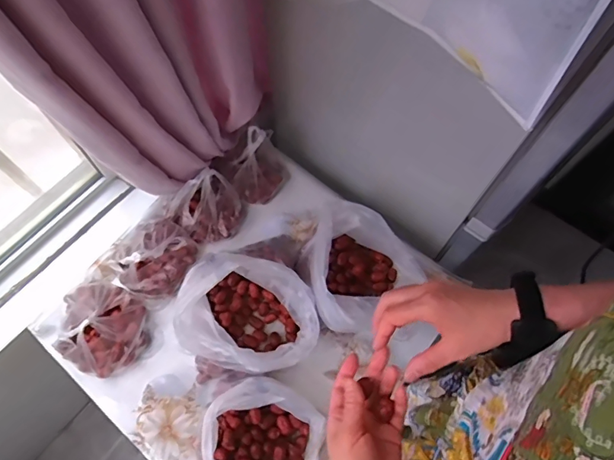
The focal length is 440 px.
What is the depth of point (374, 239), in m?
0.744
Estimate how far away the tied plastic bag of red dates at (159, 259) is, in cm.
81.4
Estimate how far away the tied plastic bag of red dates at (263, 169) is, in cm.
89.2
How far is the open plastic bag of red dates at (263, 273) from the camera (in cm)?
76.3
